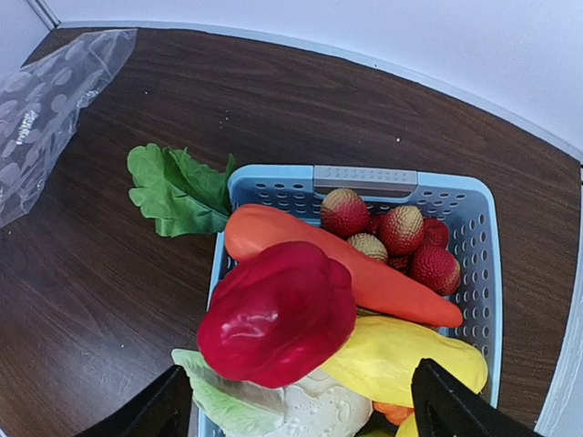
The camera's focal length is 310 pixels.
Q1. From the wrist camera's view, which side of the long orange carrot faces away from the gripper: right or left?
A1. Right

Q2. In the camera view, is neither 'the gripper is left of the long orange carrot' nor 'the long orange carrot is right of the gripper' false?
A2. Yes

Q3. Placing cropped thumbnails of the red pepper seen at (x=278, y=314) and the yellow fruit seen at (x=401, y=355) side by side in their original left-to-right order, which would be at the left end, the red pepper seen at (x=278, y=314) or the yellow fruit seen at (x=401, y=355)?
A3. The red pepper

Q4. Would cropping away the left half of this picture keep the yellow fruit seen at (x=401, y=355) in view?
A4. Yes

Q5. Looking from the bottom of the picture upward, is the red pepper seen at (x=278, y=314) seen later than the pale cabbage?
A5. Yes

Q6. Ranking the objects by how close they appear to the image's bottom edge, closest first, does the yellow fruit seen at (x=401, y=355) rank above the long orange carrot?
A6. Yes

